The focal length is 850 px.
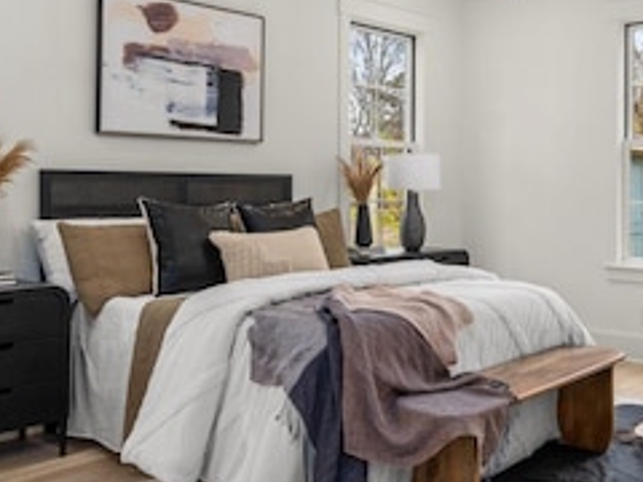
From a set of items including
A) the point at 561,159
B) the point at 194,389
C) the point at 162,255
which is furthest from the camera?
the point at 561,159

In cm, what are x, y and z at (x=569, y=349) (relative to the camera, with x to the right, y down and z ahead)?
(102, 45, 340)

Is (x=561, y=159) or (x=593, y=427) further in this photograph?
(x=561, y=159)

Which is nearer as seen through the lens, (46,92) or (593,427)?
(593,427)

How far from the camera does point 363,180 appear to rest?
17.3ft

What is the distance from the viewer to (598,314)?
17.6ft

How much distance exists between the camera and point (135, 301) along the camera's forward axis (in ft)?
12.3

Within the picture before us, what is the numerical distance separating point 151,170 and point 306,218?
2.66 feet

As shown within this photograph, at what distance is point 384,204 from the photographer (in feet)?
18.6

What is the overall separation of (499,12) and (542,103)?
0.76 m

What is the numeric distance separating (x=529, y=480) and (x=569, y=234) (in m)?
2.69

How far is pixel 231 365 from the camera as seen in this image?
3099 mm

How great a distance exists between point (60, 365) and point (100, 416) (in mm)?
274

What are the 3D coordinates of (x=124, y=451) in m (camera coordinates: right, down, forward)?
(-0.67, 0.74, 3.29)

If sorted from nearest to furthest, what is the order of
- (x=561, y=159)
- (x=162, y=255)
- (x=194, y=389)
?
(x=194, y=389)
(x=162, y=255)
(x=561, y=159)

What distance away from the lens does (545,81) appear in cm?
557

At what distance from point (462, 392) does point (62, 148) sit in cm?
236

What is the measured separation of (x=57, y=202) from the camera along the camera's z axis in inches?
164

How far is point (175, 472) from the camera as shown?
10.1 ft

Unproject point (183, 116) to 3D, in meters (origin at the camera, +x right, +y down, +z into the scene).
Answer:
(-0.68, -0.65, 4.58)

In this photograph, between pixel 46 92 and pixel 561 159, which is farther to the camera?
pixel 561 159

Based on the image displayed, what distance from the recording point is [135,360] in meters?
3.58

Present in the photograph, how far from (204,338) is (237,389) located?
0.22 m
